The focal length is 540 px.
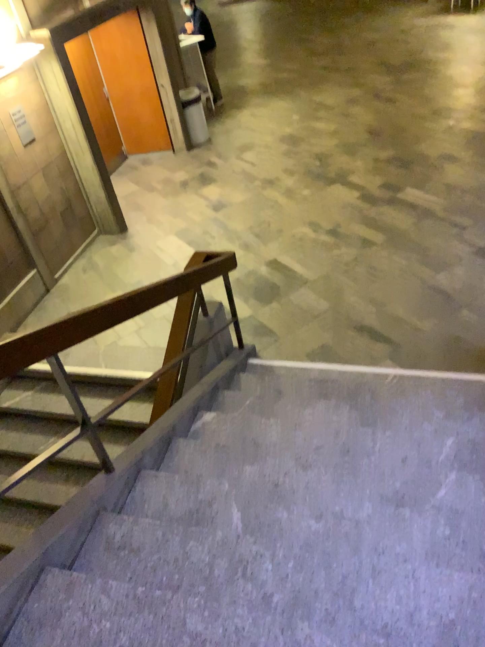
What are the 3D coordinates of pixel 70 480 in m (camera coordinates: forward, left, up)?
(4.24, 1.35, -1.29)

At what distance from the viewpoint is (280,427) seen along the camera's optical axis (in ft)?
9.69

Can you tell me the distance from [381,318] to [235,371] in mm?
1381

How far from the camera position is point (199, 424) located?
3064mm

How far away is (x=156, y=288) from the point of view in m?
2.74

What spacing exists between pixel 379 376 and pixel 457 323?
40.9 inches

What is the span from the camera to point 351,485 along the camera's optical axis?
2.36 meters

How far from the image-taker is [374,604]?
69.0 inches

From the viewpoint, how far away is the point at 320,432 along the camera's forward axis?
2854 mm

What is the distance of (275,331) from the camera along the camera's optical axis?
4469 mm

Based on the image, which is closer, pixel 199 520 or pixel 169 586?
pixel 169 586

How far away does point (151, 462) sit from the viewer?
8.80 ft

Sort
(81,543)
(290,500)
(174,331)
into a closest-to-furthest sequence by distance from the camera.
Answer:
1. (81,543)
2. (290,500)
3. (174,331)

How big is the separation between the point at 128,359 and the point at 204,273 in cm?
176

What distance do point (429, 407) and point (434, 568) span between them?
132 centimetres

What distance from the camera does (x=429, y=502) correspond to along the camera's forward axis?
2.21 m

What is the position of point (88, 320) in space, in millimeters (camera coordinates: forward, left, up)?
(2252, 642, -18)

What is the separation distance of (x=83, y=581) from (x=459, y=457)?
1734 mm

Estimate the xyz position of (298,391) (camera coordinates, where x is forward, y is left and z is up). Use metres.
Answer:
(3.42, -0.36, -0.48)

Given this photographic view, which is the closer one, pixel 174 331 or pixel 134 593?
pixel 134 593

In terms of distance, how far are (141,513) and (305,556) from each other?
740mm

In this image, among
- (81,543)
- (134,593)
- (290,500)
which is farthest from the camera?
(290,500)

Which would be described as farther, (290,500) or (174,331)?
(174,331)
